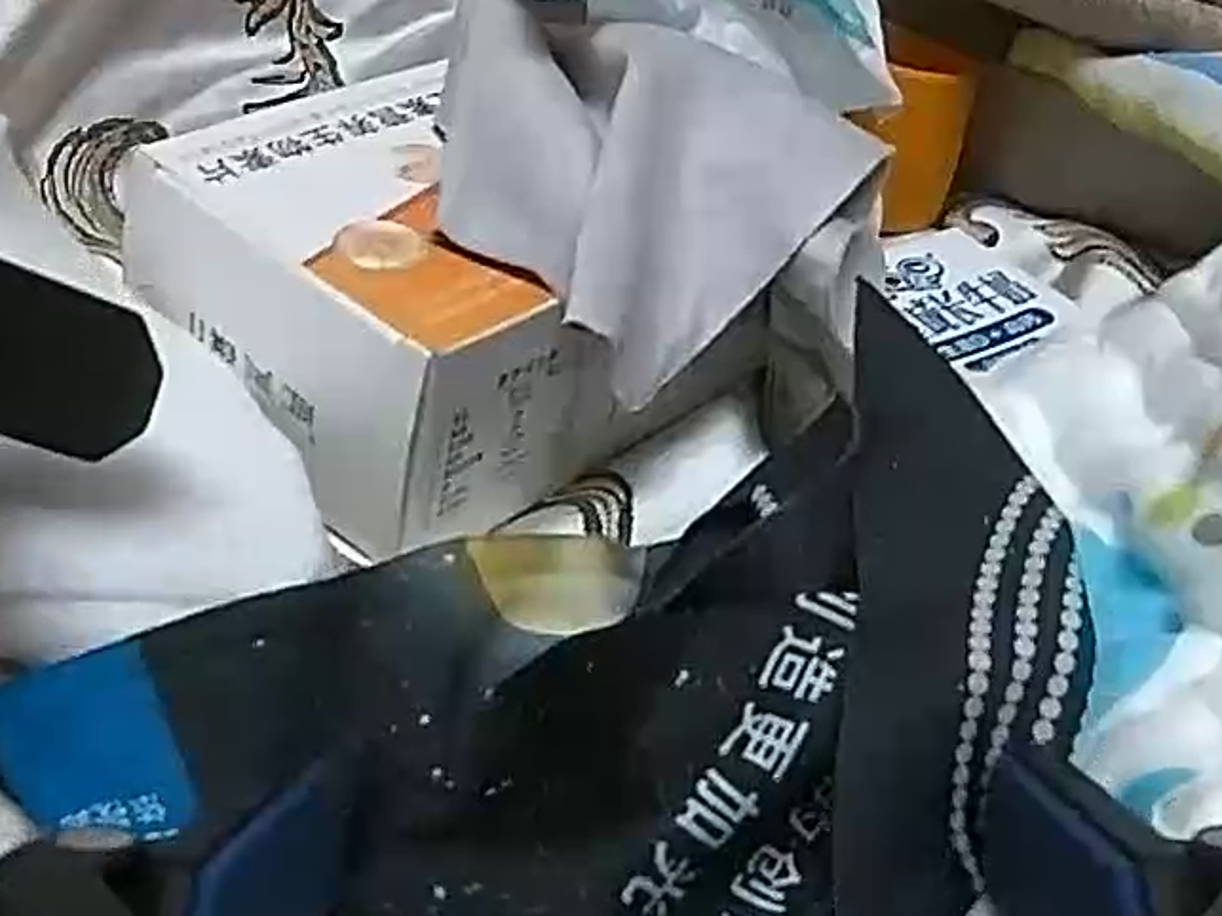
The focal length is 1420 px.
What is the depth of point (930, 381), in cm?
20.8
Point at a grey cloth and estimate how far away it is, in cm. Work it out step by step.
Location: (645, 170)
Opposite edges: (448, 72), (767, 287)
Apparent size = √((767 - 448)² + (287 - 72)²) = 385 px
Actual size ≈ 7.0 cm
Depth = focal length × actual size / apparent size = 1420 × 7.0 / 385 = 25.8 cm
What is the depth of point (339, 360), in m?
0.21
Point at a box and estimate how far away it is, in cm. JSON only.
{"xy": [434, 392], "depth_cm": 20.4}
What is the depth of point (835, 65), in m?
0.27
